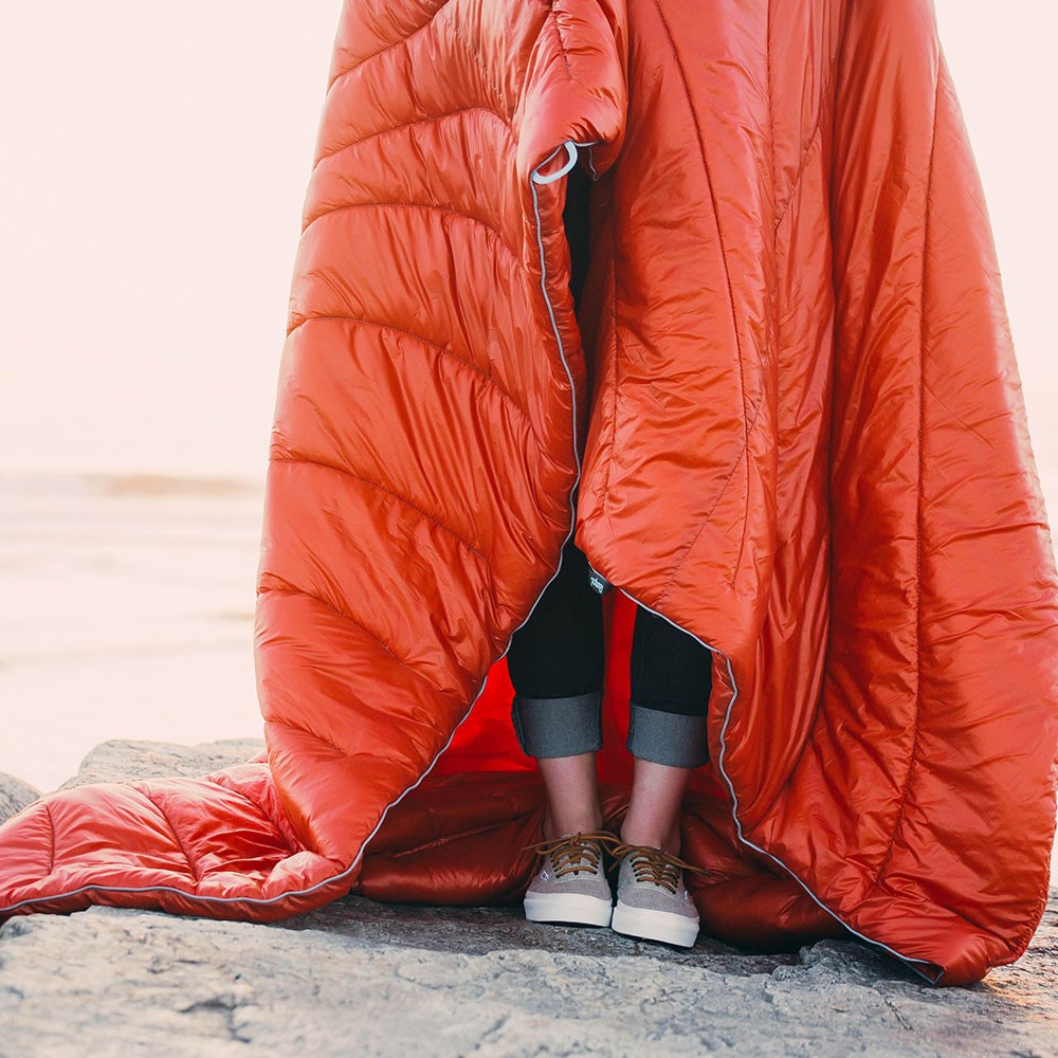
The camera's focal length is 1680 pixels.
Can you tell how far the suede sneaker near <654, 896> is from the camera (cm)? 200.9 centimeters
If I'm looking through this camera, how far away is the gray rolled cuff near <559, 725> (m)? 2.067 meters
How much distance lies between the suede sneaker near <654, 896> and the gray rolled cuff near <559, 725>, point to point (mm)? 235 millimeters
